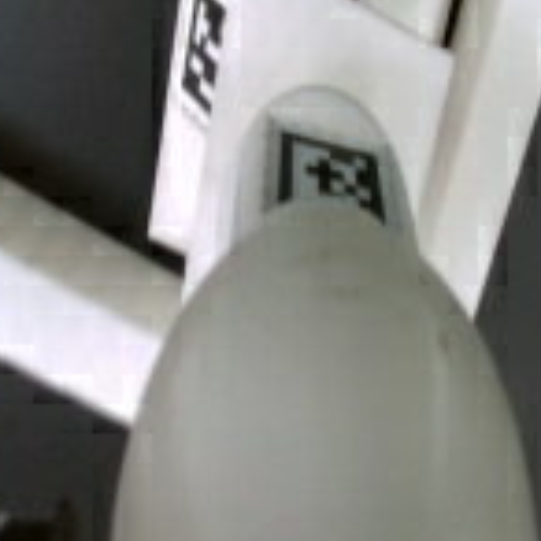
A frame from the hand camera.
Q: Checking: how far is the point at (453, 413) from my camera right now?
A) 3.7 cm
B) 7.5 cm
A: B) 7.5 cm
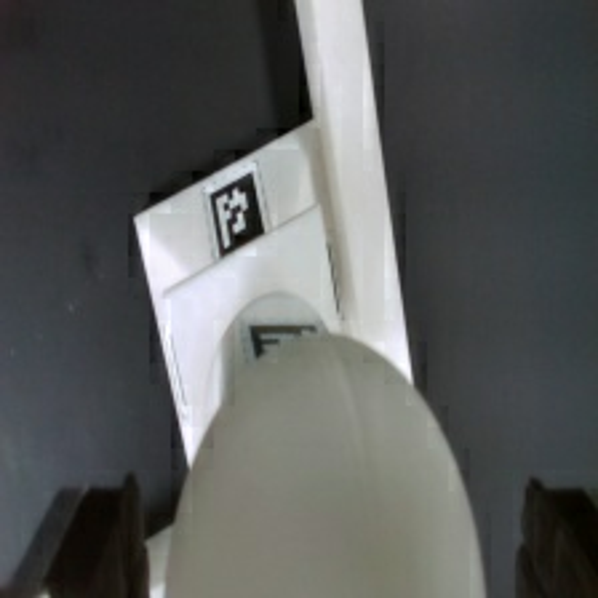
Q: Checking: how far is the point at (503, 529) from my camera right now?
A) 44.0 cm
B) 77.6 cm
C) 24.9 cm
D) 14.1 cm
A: C) 24.9 cm
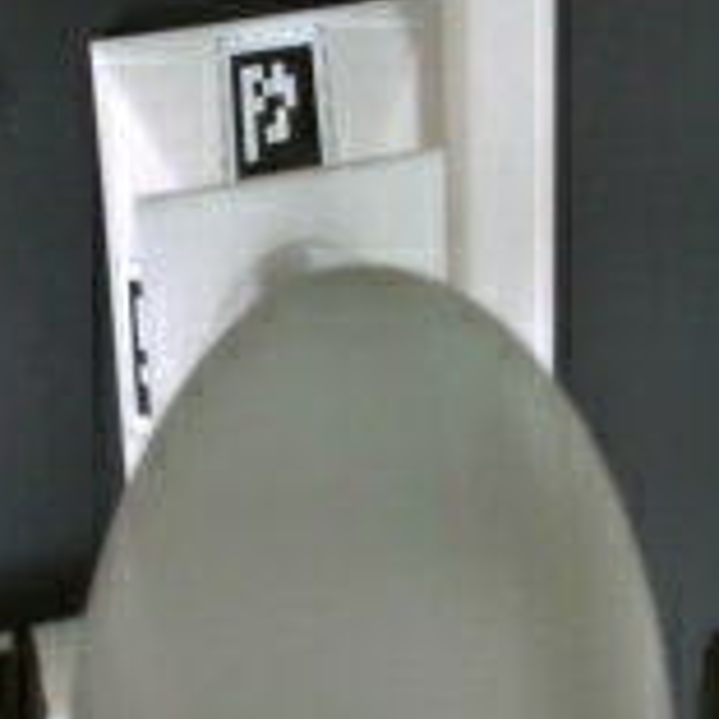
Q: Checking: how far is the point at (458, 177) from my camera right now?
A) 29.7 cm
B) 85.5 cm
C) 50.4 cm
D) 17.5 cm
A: D) 17.5 cm
